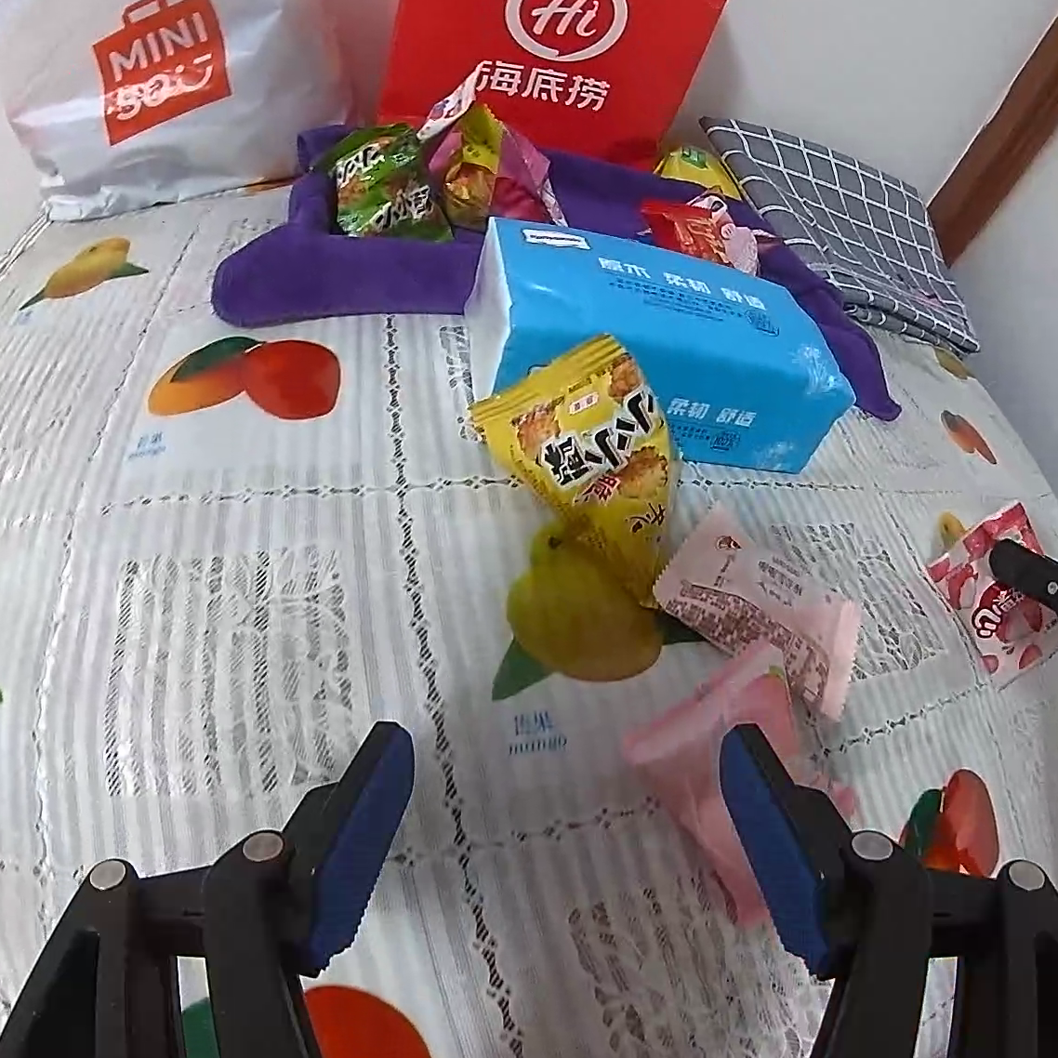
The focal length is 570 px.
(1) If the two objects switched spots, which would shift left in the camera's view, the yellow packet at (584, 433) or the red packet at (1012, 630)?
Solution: the red packet
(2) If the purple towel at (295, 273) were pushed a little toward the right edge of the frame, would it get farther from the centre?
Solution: no
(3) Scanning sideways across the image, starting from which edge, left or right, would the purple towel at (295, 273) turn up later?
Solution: right
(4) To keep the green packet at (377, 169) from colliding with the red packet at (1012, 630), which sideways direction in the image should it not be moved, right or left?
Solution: right
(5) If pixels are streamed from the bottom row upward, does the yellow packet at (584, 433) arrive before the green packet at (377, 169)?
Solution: yes
